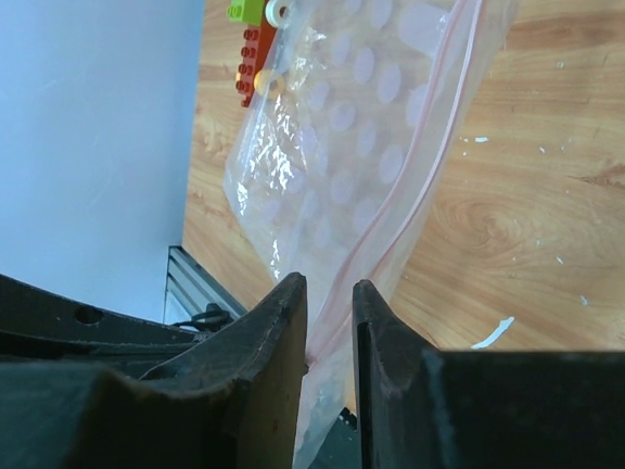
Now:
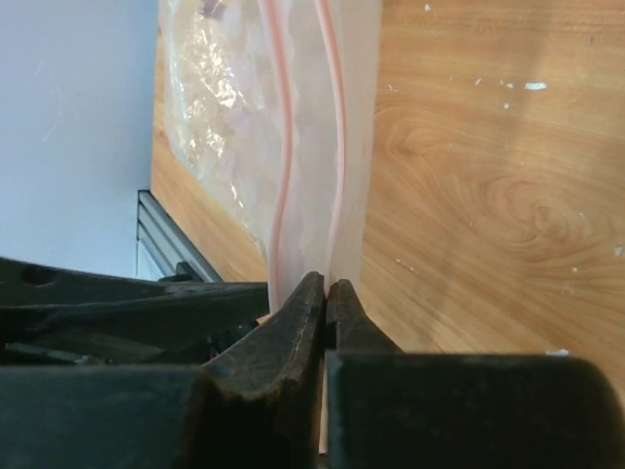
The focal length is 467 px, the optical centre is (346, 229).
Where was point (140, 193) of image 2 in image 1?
[171, 249]
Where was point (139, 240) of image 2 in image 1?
[168, 291]
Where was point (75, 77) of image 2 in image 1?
[124, 149]
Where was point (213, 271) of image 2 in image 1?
[241, 308]
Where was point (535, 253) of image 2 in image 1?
[488, 251]
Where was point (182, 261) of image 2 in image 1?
[211, 302]
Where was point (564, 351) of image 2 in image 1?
[512, 318]
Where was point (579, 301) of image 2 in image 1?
[518, 280]
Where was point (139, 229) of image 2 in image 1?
[168, 281]
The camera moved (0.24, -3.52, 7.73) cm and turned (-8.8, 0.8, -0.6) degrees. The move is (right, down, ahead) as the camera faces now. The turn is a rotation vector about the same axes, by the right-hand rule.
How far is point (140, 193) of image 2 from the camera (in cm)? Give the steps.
Match in image 1: (171, 249)
Lens distortion: small
Corrected for the turn = (171, 249) rotated by (8.8, -0.8, 0.6) degrees = (163, 175)
Disparity in x = 163 - 140 = 23 px
Pixels from centre = 163 - 346 = -183 px
Depth = (focal length * move right - pixels from centre * move ahead) / disparity = (467 * 0.24 - (-183) * 7.73) / 23 = (112.08 - (-1414.59)) / 23 = 1526.67 / 23 = 66.4 cm
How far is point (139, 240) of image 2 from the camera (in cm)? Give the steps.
Match in image 1: (168, 291)
Lens distortion: small
Corrected for the turn = (168, 291) rotated by (8.8, -0.8, 0.6) degrees = (162, 217)
Disparity in x = 162 - 139 = 23 px
Pixels from centre = 162 - 346 = -184 px
Depth = (focal length * move right - pixels from centre * move ahead) / disparity = (467 * 0.24 - (-184) * 7.73) / 23 = (112.08 - (-1422.32)) / 23 = 1534.4 / 23 = 66.7 cm
